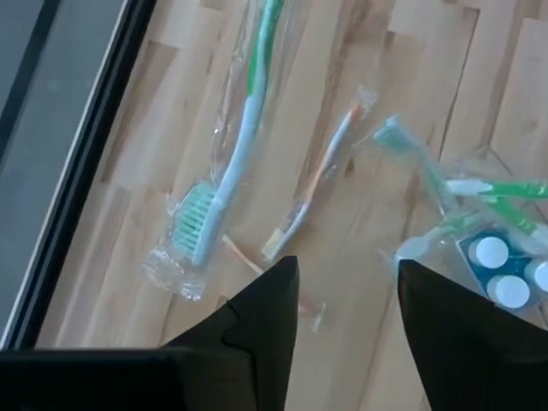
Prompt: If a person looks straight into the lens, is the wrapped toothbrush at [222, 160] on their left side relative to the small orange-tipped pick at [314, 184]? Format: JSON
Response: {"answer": "no"}

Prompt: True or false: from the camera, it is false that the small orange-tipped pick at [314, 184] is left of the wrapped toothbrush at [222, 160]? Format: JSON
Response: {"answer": "true"}

